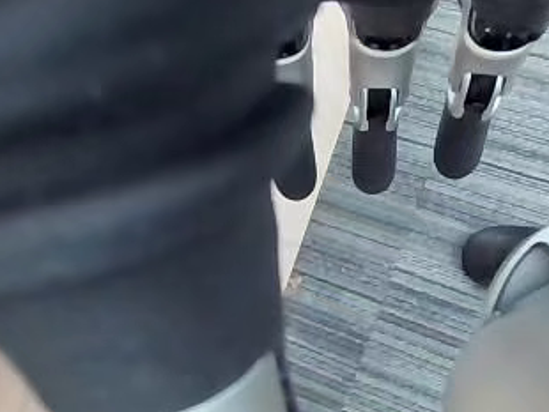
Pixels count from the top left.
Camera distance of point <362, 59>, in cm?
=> About 15.2 centimetres
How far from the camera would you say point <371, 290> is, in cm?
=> About 60.7 centimetres
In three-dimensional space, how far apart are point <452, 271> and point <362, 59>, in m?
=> About 0.474 metres
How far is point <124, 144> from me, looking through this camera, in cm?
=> About 4.4 centimetres
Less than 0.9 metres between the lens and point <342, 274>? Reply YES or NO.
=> YES
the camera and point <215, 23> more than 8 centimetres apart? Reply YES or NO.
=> NO
